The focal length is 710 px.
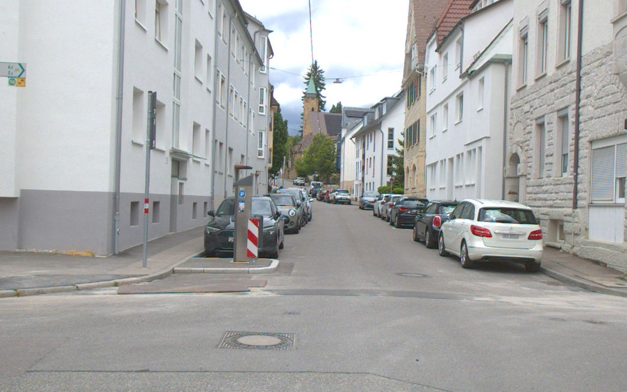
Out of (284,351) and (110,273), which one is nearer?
(284,351)

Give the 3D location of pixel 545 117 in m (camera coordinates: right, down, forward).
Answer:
(7.27, -2.34, 22.21)

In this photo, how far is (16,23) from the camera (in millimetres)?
15101

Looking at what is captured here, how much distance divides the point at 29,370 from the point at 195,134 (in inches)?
815

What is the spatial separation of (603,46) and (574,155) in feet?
10.2

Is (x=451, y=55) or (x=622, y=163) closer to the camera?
(x=622, y=163)

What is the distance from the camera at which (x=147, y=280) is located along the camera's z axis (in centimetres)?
1246

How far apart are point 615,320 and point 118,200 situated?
10496 mm

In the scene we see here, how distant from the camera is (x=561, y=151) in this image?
68.7ft

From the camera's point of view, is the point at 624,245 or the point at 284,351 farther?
the point at 624,245

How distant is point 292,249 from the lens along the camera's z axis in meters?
19.5

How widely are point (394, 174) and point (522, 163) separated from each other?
5290 centimetres

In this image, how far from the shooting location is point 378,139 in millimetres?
78096

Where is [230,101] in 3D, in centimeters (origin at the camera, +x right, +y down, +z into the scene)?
(-398, -431, 3415)

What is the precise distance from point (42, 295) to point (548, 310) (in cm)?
745

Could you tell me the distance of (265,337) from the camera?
292 inches

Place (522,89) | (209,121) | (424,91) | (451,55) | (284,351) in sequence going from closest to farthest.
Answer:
(284,351) < (522,89) < (209,121) < (451,55) < (424,91)

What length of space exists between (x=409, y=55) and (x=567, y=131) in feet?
133

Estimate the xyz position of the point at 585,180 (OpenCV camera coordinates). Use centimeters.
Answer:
(715, -38, 1855)

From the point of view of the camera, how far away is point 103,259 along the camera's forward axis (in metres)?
14.7

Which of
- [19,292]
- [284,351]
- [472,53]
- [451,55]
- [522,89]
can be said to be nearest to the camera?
[284,351]

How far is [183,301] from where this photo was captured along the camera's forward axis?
9.90 metres

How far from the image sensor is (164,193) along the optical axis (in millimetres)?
20531
